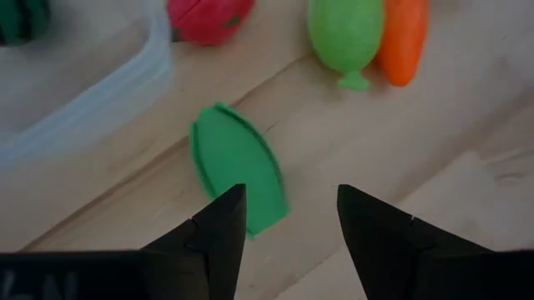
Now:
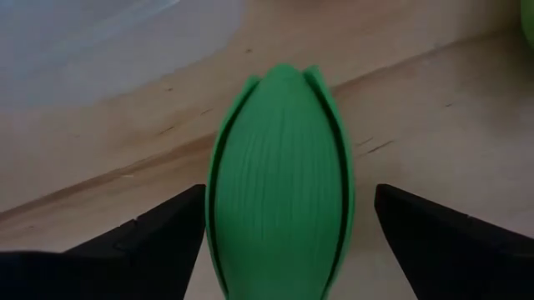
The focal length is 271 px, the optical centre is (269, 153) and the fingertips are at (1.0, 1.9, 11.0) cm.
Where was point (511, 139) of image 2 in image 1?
[336, 109]
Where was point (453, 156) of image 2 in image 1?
[311, 123]
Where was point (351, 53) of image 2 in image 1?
[240, 80]
